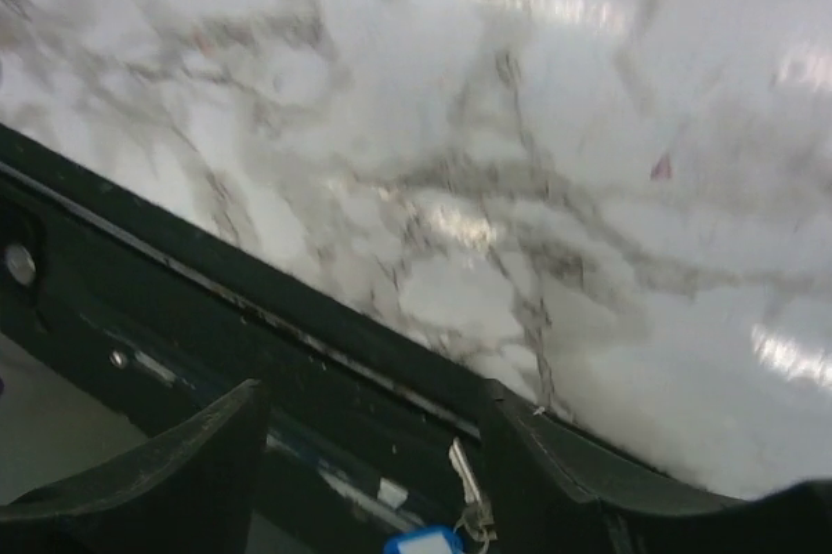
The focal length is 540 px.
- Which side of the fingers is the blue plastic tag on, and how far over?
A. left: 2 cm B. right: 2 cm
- B
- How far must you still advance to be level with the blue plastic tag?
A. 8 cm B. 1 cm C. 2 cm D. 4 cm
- B
